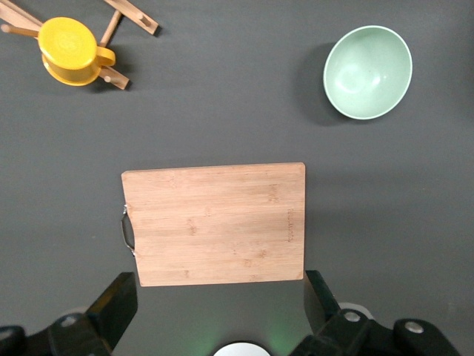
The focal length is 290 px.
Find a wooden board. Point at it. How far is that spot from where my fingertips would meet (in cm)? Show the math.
Where the fingertips would meet: pixel (221, 289), depth ≈ 16.4 cm
Wooden board: pixel (226, 224), depth ≈ 54.2 cm
Forward = object depth − fingertip depth = 54.2 − 16.4 = 37.8 cm
Right of the fingertips ≈ -1.4 cm
Down from the fingertips ≈ 1.9 cm
Total distance = √(forward² + right² + down²) = √(37.8² + (-1.4)² + 1.9²) = 37.9 cm
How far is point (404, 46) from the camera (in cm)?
42.8
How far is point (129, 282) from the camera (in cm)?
14.1
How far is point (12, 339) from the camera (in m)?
0.095
